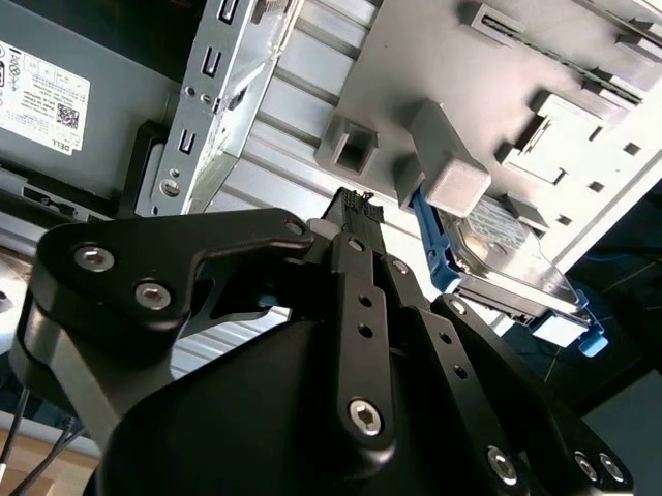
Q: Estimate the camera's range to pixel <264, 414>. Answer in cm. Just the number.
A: 6.5
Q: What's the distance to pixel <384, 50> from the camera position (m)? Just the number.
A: 0.312
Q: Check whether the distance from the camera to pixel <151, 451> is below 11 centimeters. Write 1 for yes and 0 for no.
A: 1
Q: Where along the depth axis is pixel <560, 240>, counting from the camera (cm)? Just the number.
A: 39.9
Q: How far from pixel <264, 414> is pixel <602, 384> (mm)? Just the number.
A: 1992
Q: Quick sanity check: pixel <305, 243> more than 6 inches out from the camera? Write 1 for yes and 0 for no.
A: 0
